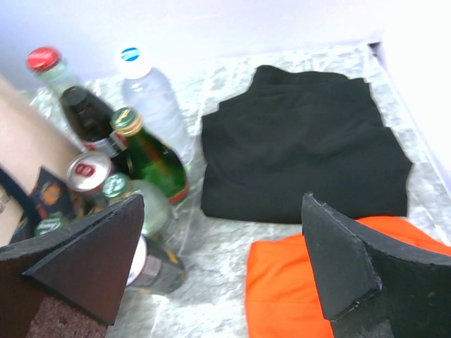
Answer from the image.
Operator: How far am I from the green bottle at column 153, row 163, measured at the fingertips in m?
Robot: 0.207 m, roughly.
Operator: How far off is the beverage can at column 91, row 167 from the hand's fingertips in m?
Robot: Close to 0.230 m.
